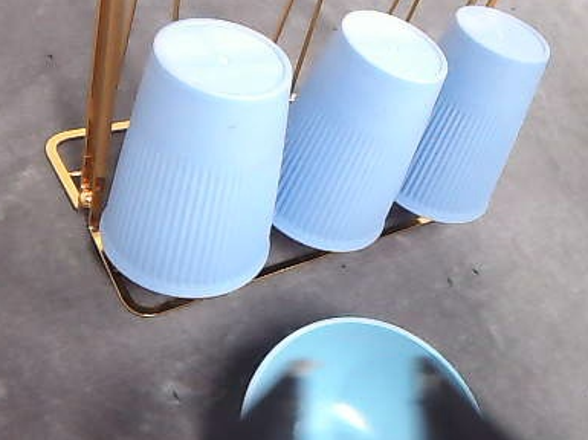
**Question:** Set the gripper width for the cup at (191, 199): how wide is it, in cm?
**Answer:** Approx. 6.5cm

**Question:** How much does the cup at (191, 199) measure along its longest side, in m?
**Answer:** Approx. 0.124m

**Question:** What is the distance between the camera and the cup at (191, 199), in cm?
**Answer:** Approx. 28.5cm

